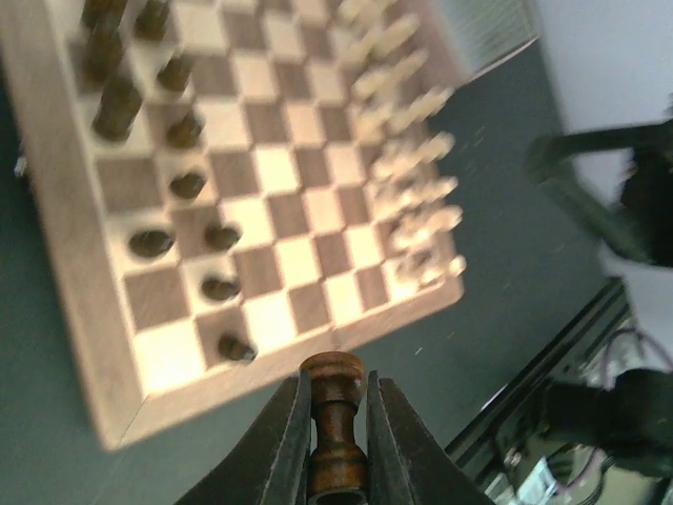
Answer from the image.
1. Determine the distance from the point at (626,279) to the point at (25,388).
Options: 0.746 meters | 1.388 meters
0.746 meters
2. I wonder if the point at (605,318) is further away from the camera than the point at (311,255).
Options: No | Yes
Yes
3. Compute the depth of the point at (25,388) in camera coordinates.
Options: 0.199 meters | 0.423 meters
0.199 meters
